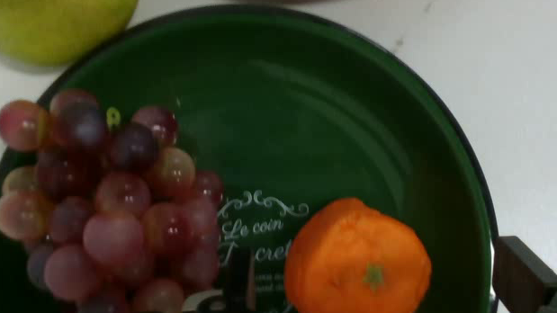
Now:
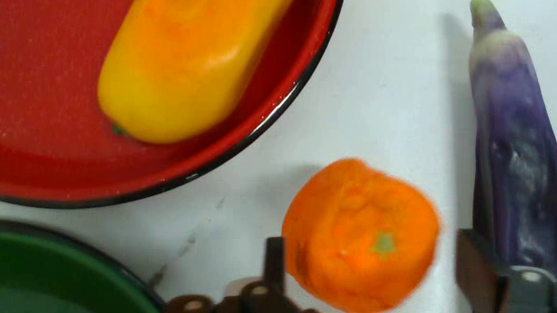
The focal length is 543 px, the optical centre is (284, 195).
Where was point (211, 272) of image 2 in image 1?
[443, 79]
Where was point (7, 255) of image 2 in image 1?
[265, 47]
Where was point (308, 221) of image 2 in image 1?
out of view
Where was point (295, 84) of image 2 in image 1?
out of view
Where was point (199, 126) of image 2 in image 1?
out of view
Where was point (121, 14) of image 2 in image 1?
out of view
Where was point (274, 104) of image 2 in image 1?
out of view
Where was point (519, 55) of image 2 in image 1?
out of view
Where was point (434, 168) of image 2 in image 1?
out of view
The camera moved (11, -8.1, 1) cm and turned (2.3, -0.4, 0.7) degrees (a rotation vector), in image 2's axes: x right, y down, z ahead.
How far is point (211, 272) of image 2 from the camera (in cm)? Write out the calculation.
Same point in image 1: (443, 79)
Lens distortion: small
Corrected for the turn = (443, 79) rotated by (-2.3, 0.4, -0.7) degrees = (445, 99)
Shift in x = 445 − 211 = 234 px
Pixels from centre = 445 − 284 = 161 px
Depth = (focal length × move right − pixels from centre × move ahead) ÷ shift = (543 × 11 − 161 × 1) ÷ 234 = (5973 − 161) ÷ 234 = 5812 ÷ 234 = 24.8 cm
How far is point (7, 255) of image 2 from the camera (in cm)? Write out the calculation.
Same point in image 1: (265, 47)
Lens distortion: small
Corrected for the turn = (265, 47) rotated by (-2.3, 0.4, -0.7) degrees = (267, 70)
Shift in x = 267 − 7 = 260 px
Pixels from centre = 267 − 284 = -17 px
Depth = (focal length × move right − pixels from centre × move ahead) ÷ shift = (543 × 11 − (-17) × 1) ÷ 260 = (5973 − (-17)) ÷ 260 = 5990 ÷ 260 = 23.0 cm
